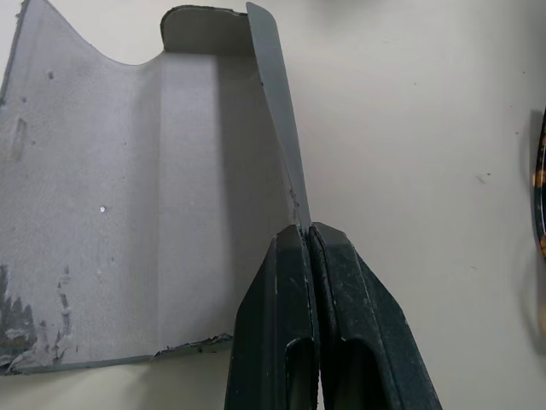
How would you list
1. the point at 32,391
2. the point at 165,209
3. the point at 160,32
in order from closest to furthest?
the point at 32,391 → the point at 165,209 → the point at 160,32

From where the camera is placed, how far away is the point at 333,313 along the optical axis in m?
0.062

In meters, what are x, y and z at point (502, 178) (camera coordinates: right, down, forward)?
(0.104, -0.012, 0.152)

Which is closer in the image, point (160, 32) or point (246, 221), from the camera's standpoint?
point (246, 221)

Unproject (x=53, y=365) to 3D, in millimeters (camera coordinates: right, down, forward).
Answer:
(-70, 50, 104)

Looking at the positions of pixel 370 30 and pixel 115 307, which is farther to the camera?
pixel 370 30

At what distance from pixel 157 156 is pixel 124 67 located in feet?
0.216

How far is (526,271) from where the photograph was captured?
0.436 ft

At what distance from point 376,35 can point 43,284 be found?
0.200 metres

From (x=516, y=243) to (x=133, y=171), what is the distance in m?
0.163

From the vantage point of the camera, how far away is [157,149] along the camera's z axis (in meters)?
0.151

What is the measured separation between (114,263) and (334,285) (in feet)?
0.292

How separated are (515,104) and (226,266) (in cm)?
16.8

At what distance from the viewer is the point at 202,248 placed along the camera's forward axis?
4.99 inches

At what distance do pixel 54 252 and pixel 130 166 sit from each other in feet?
0.150

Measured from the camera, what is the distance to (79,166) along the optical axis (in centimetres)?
13.9

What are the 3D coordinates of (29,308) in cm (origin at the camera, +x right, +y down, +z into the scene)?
(-7.8, 3.3, 10.6)

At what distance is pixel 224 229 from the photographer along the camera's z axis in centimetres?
13.1

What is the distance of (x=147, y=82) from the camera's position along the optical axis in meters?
0.172

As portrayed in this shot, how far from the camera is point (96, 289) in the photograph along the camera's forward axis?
0.380ft

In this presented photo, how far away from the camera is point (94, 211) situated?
130 mm

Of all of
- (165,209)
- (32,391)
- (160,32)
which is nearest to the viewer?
(32,391)

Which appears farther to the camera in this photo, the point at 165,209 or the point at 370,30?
the point at 370,30
